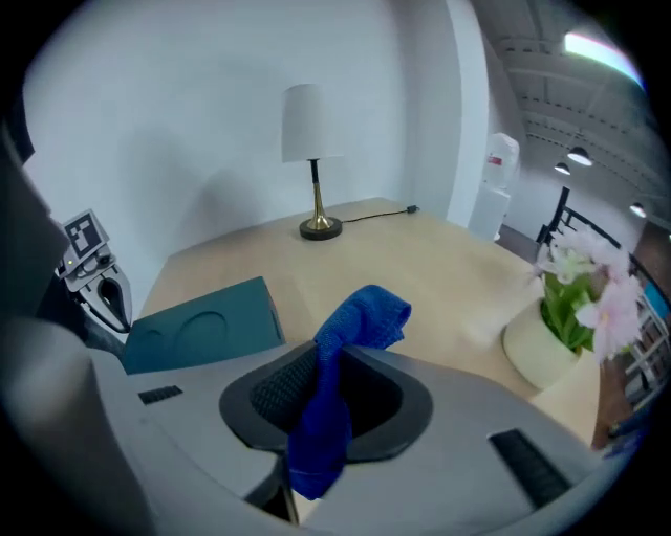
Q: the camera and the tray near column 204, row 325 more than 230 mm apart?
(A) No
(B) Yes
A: A
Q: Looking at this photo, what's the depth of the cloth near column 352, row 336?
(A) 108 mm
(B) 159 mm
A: A
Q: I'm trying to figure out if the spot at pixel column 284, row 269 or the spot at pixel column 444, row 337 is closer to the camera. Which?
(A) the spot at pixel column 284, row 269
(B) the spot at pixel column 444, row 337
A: B
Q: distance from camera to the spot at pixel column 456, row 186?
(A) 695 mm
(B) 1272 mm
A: A
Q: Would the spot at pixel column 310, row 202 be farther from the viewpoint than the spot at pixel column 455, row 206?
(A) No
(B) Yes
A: A
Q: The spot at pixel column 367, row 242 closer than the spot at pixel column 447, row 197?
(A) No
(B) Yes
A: B
